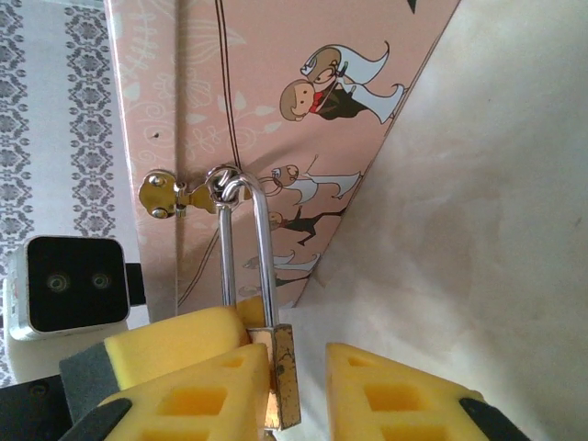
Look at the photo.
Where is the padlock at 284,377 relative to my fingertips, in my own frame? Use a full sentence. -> The move is 3 mm to the left, 7 mm down and 1 mm forward.
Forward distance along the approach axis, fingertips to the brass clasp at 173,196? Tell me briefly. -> Approx. 36 mm.
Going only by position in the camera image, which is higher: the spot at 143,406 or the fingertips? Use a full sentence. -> In the camera image, the fingertips appear higher than the spot at 143,406.
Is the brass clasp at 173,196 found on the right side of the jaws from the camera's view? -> Nope.
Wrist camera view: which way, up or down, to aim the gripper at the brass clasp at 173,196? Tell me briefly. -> That's a move up.
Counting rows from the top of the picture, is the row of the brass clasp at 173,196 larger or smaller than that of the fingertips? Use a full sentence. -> The row number is smaller for the brass clasp at 173,196.
